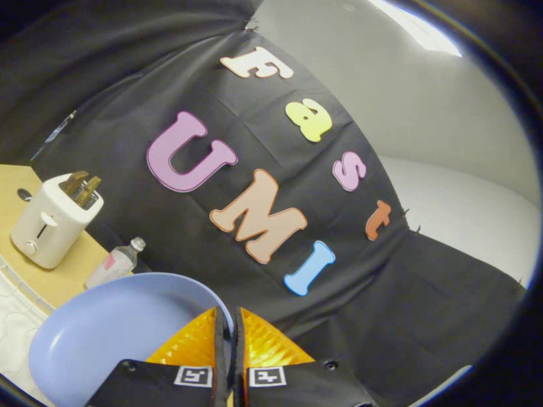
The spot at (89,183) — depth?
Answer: approximately 34.2 centimeters
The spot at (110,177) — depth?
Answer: approximately 62.5 centimeters
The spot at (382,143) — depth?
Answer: approximately 246.2 centimeters
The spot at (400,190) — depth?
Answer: approximately 191.6 centimeters
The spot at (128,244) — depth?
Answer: approximately 65.5 centimeters
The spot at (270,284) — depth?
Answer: approximately 90.1 centimeters
